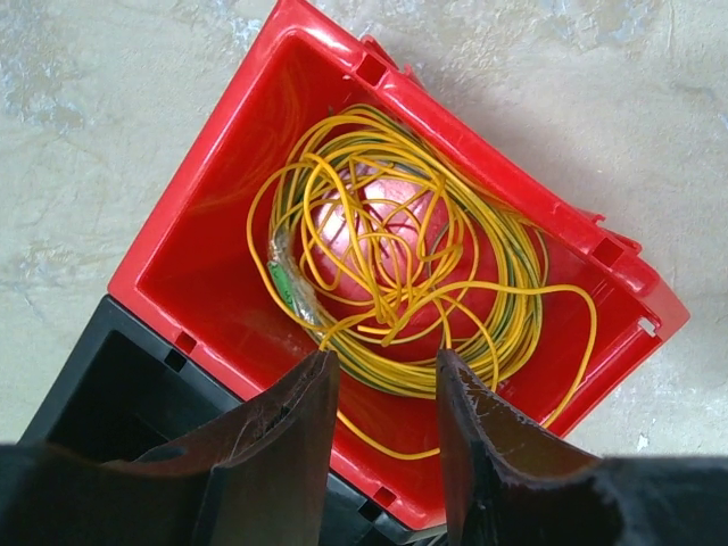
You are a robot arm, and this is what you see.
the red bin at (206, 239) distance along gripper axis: 2.1 in.
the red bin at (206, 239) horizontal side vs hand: Left.
